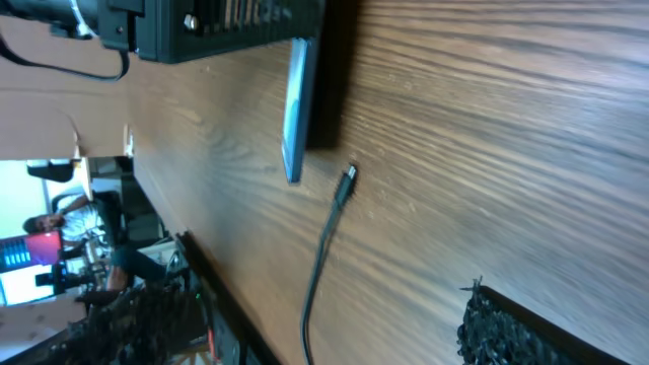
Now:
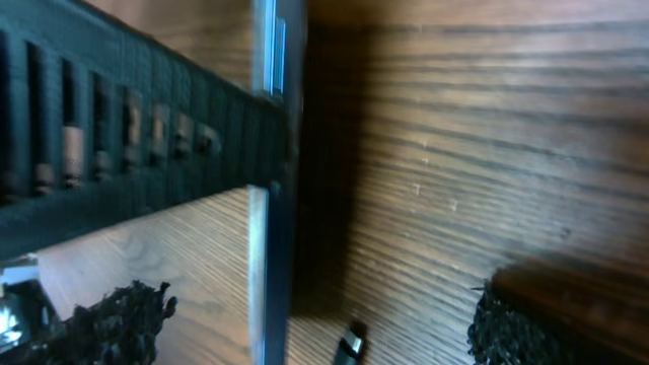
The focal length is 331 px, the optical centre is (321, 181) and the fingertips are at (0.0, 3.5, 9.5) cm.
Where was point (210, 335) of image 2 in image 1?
[267, 189]
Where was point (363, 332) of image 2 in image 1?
[357, 166]
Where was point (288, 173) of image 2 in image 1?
[316, 34]
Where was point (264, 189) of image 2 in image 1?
[305, 40]
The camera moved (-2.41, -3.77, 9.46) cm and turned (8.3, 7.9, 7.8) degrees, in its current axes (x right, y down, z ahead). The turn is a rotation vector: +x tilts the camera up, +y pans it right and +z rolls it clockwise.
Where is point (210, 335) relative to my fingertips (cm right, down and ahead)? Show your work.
In image 1: (267, 189)
Lens distortion: small
Corrected for the turn = (267, 189) rotated by (-8.3, -7.9, -7.8) degrees = (223, 249)
Shift in y = 249 - 335 = -86 px
Pixels from centre = 249 - 181 = 68 px
Depth = (focal length × move down - pixels from centre × move ahead) / shift = (331 × (-3.77) - 68 × 9.46) / (-86) = (-1247.87 - 643.28) / (-86) = -1891.15 / (-86) = 22.0 cm
Right of the camera ≈ -7.5 cm
Down from the camera ≈ 10.4 cm
Offset = (right, down, depth) - fingertips = (-7.5, 10.4, 22.0) - (0.0, 3.5, 9.5) = (-7.5, 6.9, 12.5) cm
Would the fingertips close on that exact spot? no
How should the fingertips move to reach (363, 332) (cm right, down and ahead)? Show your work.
In image 1: (357, 166)
Lens distortion: small
Corrected for the turn = (357, 166) rotated by (-8.3, -7.9, -7.8) degrees = (312, 212)
Shift in y = 212 - 332 = -120 px
Pixels from centre = 212 - 181 = 31 px
Depth = (focal length × move down - pixels from centre × move ahead) / shift = (331 × (-3.77) - 31 × 9.46) / (-120) = (-1247.87 - 293.26) / (-120) = -1541.13 / (-120) = 12.8 cm
Right of the camera = (x - centre x) × depth / focal length = (363 - 321) × 12.8 / 331 = 1.6 cm
Down from the camera = (y - centre y) × depth / focal length = (332 - 181) × 12.8 / 331 = 5.8 cm
Offset = (right, down, depth) - fingertips = (1.6, 5.8, 12.8) - (0.0, 3.5, 9.5) = (1.6, 2.3, 3.3) cm
Would the fingertips close on that exact spot? no
